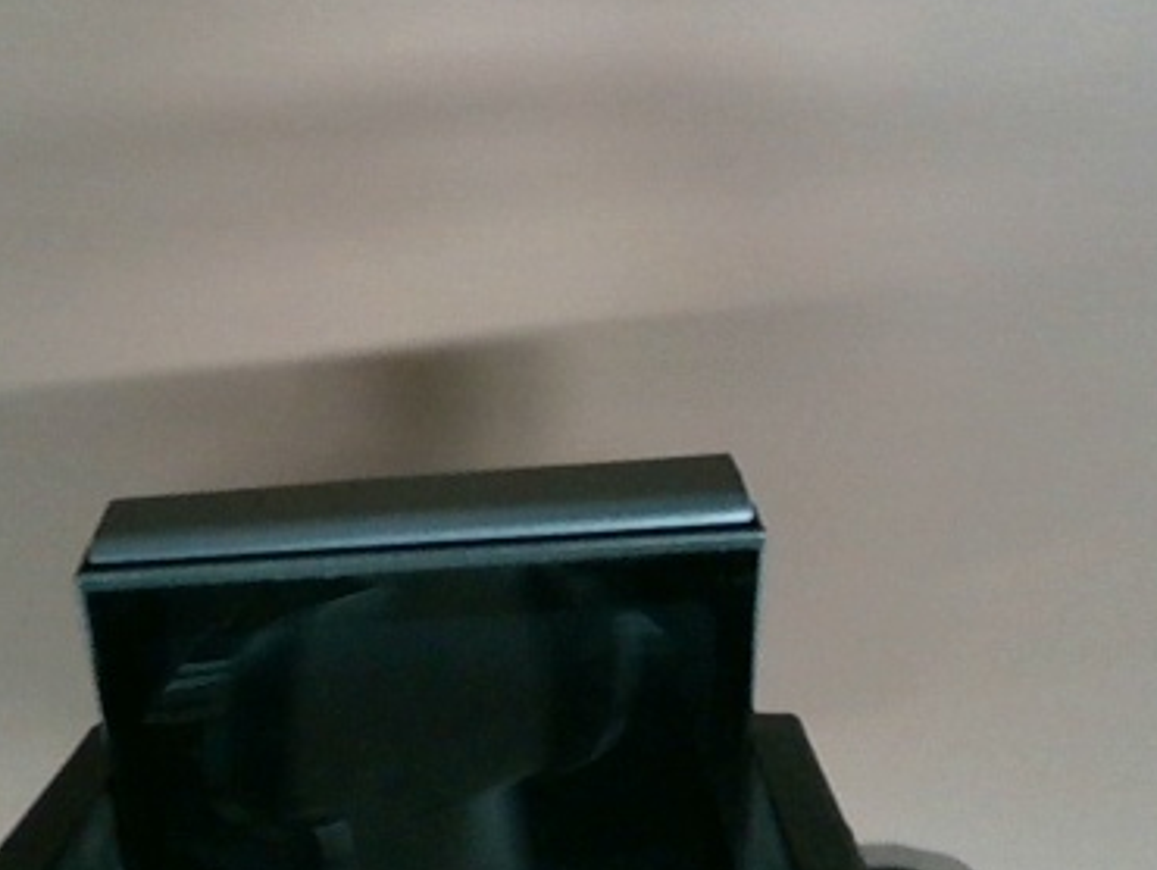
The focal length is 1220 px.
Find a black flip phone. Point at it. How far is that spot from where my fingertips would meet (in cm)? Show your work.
Where the fingertips would meet: at (449, 760), depth ≈ 16.4 cm
Black flip phone: at (429, 718), depth ≈ 13.2 cm
Forward = object depth - fingertip depth = 13.2 - 16.4 = -3.2 cm
Right of the fingertips ≈ 0.0 cm
Down from the fingertips ≈ -1.7 cm
Total distance = √(forward² + right² + down²) = √((-3.2)² + 0.0² + (-1.7)²) = 3.6 cm
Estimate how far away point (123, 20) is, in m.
0.159
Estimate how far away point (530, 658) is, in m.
0.131
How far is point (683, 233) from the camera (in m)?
0.186
